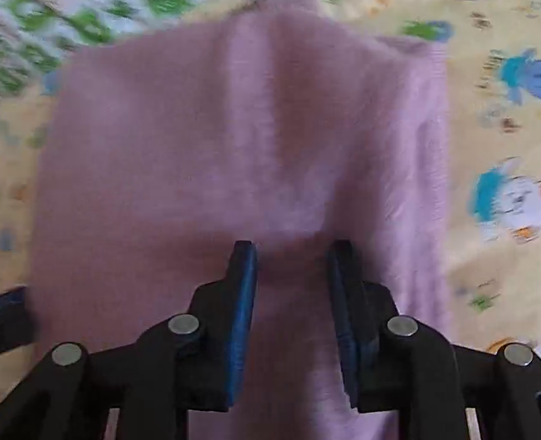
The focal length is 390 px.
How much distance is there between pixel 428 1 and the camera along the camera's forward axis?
0.561ft

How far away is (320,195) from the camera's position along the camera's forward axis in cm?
13.3

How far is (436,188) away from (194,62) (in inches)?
4.57

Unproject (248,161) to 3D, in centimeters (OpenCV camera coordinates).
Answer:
(-0.8, -2.2, 14.4)

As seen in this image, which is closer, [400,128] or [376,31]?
[400,128]

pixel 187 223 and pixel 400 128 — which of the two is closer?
pixel 400 128

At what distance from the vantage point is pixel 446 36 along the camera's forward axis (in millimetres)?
155

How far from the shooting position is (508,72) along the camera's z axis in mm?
136

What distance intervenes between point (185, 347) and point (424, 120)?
0.354 ft

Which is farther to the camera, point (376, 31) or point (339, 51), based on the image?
point (376, 31)

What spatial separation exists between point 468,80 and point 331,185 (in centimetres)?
8.0

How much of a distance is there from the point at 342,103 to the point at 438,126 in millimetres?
38

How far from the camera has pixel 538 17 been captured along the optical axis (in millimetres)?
134

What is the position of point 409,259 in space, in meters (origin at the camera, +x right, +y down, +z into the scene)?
(0.044, 0.014, 0.120)

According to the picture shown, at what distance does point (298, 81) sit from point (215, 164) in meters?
0.045

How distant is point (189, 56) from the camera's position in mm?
166

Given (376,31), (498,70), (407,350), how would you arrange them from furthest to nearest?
(376,31) > (498,70) > (407,350)

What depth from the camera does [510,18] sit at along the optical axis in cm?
14.2

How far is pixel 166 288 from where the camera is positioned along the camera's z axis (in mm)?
151

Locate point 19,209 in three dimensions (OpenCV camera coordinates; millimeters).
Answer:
(-215, 0, 285)

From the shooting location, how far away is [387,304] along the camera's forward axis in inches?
3.61

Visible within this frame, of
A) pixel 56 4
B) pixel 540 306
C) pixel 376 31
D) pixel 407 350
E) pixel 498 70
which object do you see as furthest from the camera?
pixel 56 4

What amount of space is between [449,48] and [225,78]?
0.103m
